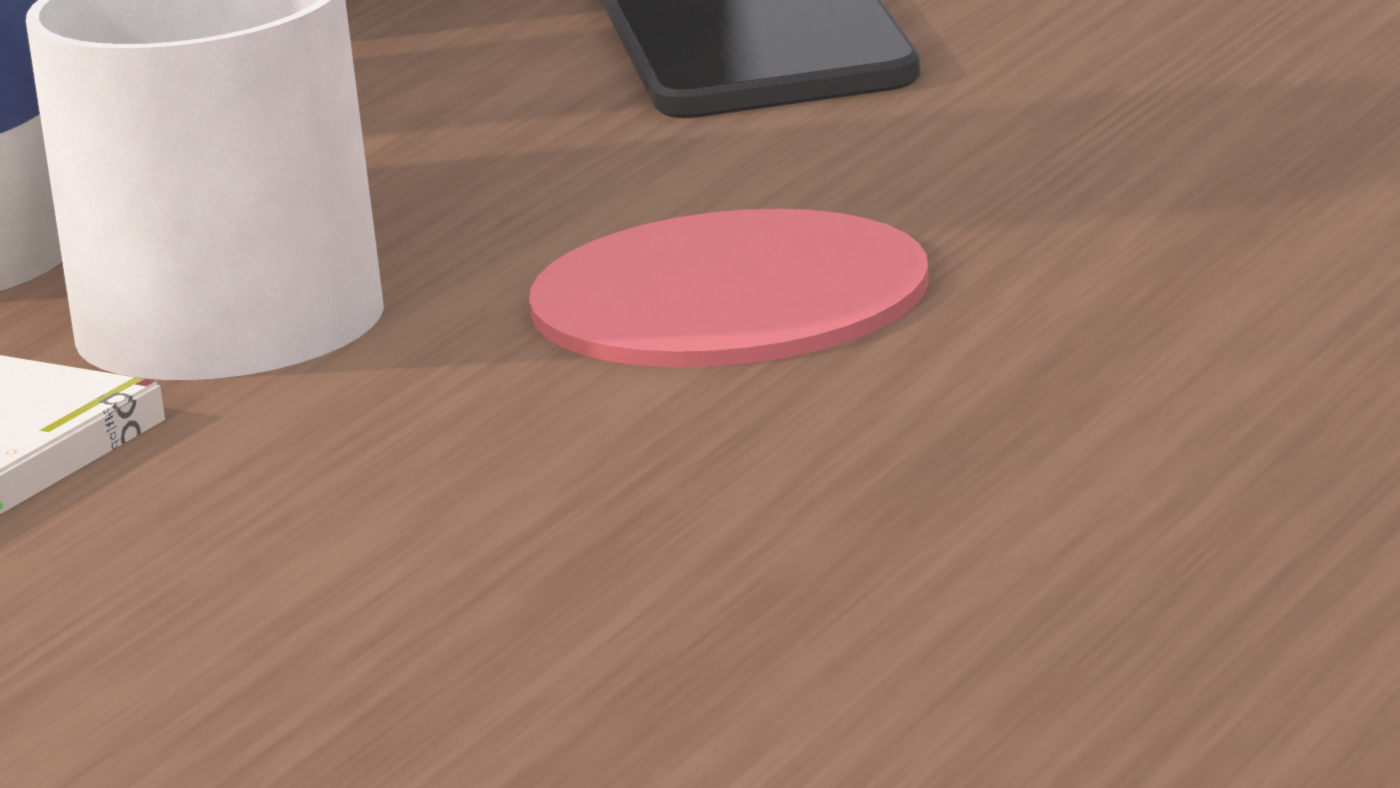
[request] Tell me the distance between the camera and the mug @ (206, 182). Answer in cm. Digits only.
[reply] 109.4
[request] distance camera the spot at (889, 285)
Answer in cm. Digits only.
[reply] 111.7
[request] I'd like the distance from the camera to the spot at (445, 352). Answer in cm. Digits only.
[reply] 111.4
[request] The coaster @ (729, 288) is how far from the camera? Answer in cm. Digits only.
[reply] 112.5
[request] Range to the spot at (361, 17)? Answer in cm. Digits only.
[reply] 137.9
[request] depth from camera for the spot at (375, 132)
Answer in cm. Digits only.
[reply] 127.6
